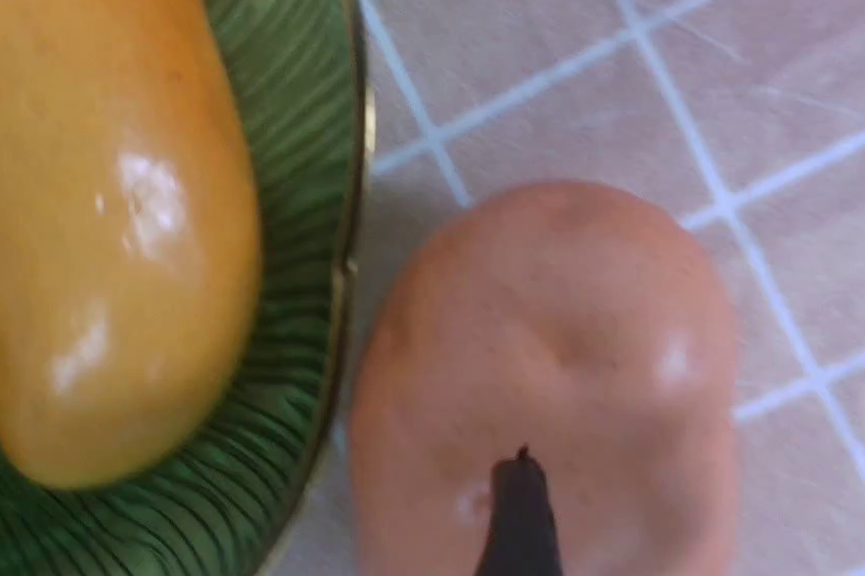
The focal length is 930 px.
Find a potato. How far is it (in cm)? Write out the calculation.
Location: (573, 330)
Opposite edges: (348, 419), (731, 419)
Size in pixels = 731 - 348 = 383 px
Actual size ≈ 6.3 cm
Distance from the camera = focal length × actual size / size in pixels = 930 × 6.3 / 383 = 15.3 cm
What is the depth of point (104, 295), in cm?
15.6
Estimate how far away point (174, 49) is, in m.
0.160
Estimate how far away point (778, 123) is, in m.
0.196
